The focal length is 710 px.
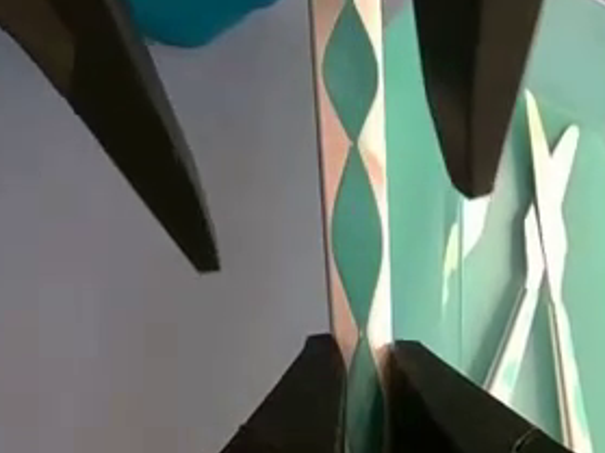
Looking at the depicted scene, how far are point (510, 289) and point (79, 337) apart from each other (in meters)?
0.196

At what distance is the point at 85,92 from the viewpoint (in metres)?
0.096

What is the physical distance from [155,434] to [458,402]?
0.167 m

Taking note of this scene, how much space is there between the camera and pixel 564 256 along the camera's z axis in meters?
0.355

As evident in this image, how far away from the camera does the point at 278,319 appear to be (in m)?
0.264

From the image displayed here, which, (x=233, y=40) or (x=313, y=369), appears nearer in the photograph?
(x=313, y=369)

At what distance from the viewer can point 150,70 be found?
105 millimetres

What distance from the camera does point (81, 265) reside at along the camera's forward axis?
0.232 meters

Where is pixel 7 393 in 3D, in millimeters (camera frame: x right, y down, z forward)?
(-88, 50, 211)

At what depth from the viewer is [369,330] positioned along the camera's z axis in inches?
4.12

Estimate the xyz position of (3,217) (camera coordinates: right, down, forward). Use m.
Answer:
(-0.094, -0.003, 0.223)

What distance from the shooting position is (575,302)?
1.150 ft

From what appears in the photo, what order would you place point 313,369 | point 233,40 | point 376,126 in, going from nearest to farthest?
point 313,369 → point 376,126 → point 233,40

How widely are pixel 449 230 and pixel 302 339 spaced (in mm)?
90

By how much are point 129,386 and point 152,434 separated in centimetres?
1.7

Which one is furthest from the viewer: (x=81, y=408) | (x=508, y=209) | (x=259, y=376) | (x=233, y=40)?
(x=508, y=209)

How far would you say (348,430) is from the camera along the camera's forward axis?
97 millimetres

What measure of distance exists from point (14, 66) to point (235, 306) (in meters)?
0.110

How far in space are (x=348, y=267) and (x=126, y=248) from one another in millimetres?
148

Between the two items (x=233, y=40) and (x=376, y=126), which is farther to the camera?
(x=233, y=40)

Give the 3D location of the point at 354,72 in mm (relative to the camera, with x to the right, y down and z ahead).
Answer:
(9, -26, 120)

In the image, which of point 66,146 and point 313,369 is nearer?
point 313,369

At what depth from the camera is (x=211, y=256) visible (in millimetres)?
115
